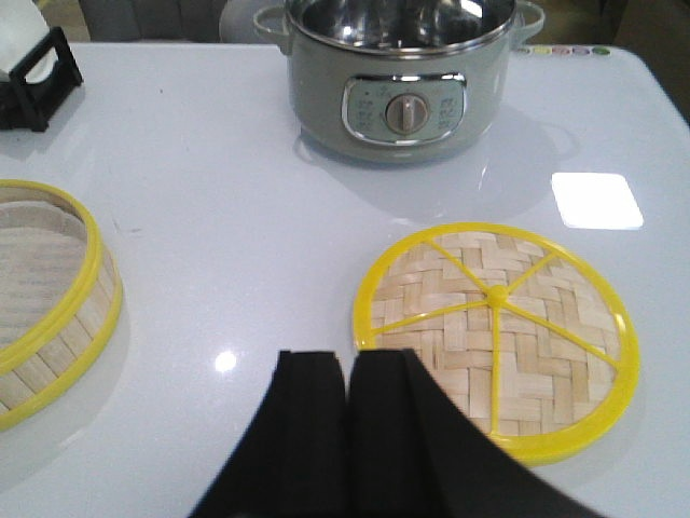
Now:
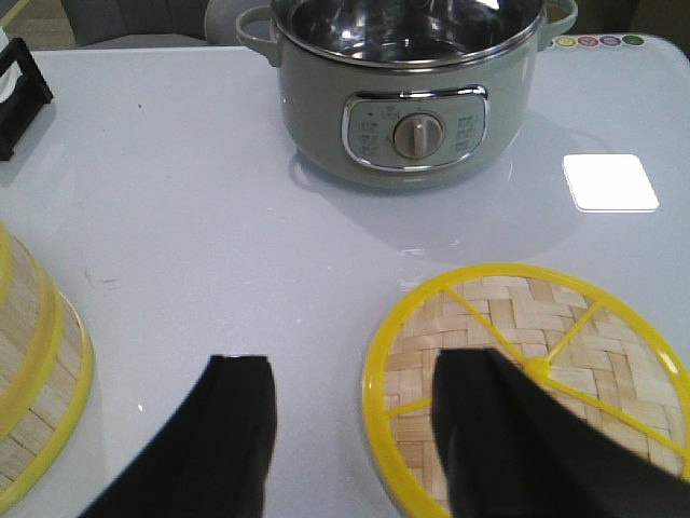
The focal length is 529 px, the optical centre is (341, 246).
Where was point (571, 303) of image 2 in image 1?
[531, 253]
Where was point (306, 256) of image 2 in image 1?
[308, 216]
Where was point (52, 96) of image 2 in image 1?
[82, 80]
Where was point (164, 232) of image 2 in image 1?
[183, 194]
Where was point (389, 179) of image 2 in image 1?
[381, 153]
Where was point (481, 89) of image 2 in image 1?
[460, 75]
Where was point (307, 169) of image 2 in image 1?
[310, 147]
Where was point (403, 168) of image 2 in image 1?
[394, 142]
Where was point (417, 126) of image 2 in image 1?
[406, 105]
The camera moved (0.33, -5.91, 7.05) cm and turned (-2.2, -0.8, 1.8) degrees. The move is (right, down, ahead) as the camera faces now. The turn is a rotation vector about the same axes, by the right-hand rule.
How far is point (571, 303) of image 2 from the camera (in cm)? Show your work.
In image 1: (531, 253)
Lens distortion: small
Corrected for the turn = (531, 253) rotated by (2.2, 0.8, -1.8) degrees = (539, 227)
Disparity in y = 227 - 303 = -76 px
Pixels from centre = 227 - 246 = -19 px
Depth = (focal length * move down - pixels from centre * move ahead) / disparity = (529 * (-5.91) - (-19) * 7.05) / (-76) = (-3126.39 - (-133.95)) / (-76) = -2992.44 / (-76) = 39.4 cm
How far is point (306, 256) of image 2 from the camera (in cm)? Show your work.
In image 1: (308, 216)
Lens distortion: small
Corrected for the turn = (308, 216) rotated by (2.2, 0.8, -1.8) degrees = (314, 197)
Disparity in y = 197 - 256 = -59 px
Pixels from centre = 197 - 246 = -49 px
Depth = (focal length * move down - pixels from centre * move ahead) / disparity = (529 * (-5.91) - (-49) * 7.05) / (-59) = (-3126.39 - (-345.45)) / (-59) = -2780.94 / (-59) = 47.1 cm
